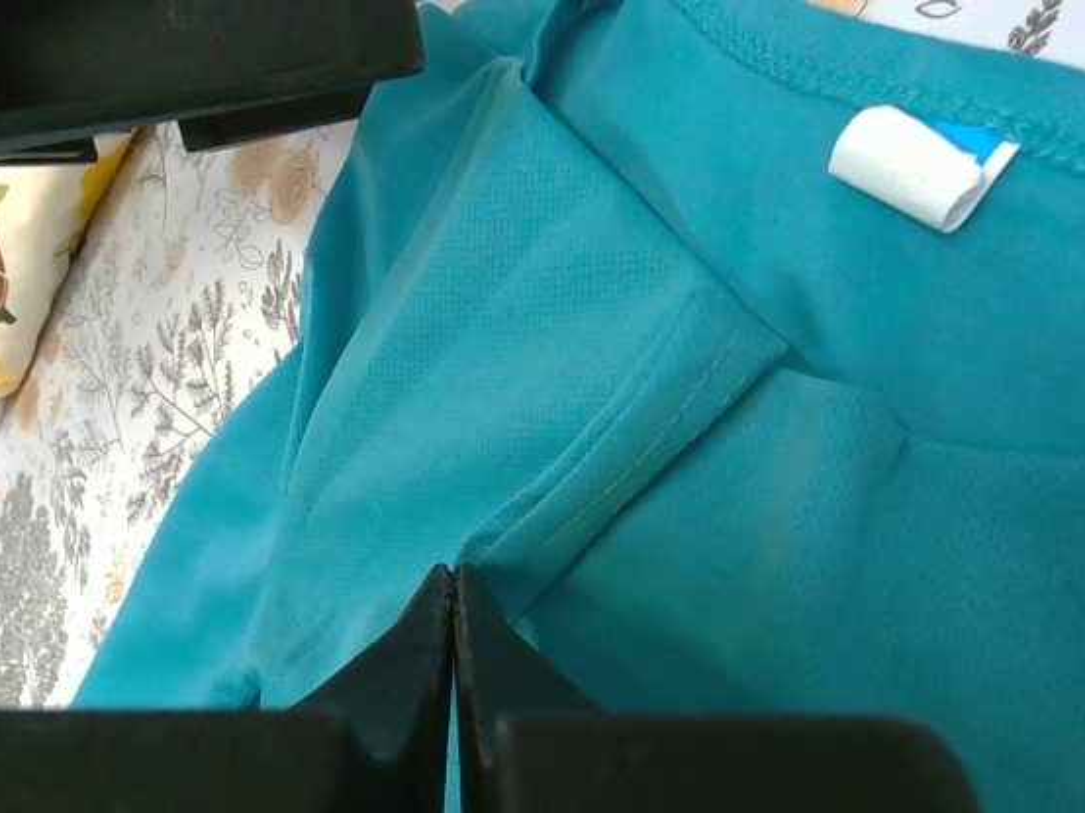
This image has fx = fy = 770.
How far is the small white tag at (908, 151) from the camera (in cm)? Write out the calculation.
Actual size ≈ 2.3 cm
Edges: (851, 122), (983, 191)
Size in the image = √((983 - 851)² + (191 - 122)²) = 149 px
Distance from the camera = focal length × actual size / size in the image = 770 × 2.3 / 149 = 11.9 cm
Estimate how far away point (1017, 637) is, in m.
0.10
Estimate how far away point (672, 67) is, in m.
0.16
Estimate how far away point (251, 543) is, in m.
0.22
